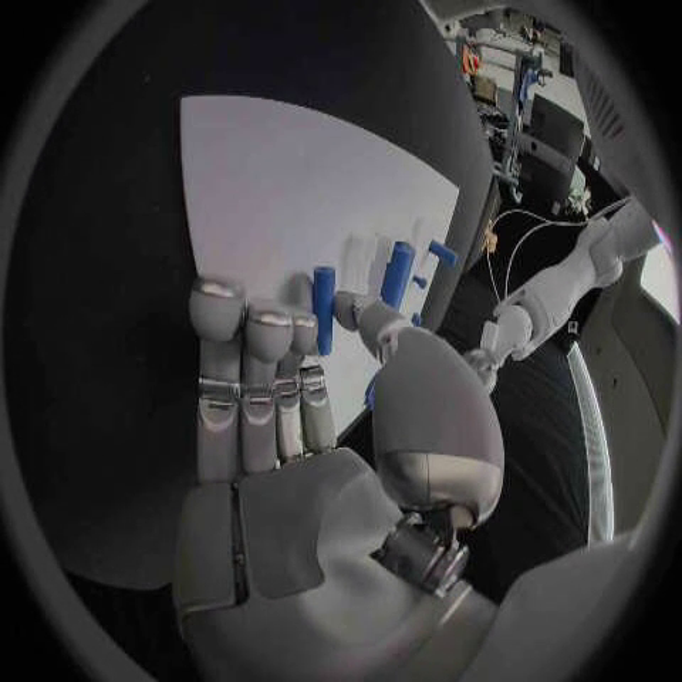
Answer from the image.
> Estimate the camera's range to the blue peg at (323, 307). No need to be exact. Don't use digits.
thirteen centimetres
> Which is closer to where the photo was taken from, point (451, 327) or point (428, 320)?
point (428, 320)
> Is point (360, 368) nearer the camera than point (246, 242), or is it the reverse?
point (246, 242)
